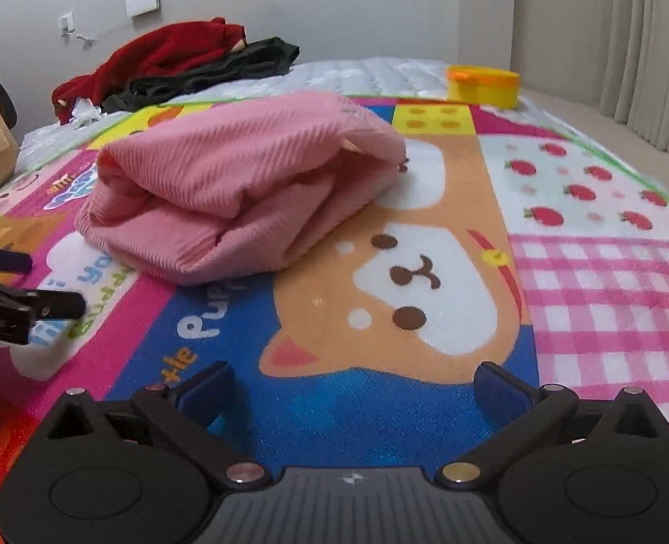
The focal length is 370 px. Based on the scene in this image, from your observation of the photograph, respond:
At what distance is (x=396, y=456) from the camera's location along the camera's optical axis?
125 mm

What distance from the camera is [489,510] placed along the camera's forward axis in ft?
0.146

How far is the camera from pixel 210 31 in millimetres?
820

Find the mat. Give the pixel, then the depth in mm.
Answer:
(620, 290), 165 mm

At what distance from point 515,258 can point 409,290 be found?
0.073 metres

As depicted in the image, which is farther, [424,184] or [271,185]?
[424,184]

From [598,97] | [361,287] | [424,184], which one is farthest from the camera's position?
[598,97]

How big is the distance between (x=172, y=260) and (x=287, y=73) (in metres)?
0.869

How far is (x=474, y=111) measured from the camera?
0.409 meters

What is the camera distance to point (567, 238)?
0.691 feet

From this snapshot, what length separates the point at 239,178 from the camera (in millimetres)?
176

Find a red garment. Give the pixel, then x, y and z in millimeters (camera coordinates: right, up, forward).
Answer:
[162, 54], at (-486, 606, 814)

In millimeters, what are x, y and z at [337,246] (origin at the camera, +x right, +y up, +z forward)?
(2, 16, 224)

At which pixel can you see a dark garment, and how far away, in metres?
(212, 74), 0.809 metres

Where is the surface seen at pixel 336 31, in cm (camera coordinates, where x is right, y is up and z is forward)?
(-0.2, 83.3, 108.0)

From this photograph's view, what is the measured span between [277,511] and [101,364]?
0.165 m

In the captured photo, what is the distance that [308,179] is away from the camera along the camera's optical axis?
20.4 centimetres

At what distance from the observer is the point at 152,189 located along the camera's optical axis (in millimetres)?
192

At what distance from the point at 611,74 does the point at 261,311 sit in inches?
60.97

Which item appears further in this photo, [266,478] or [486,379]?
[486,379]
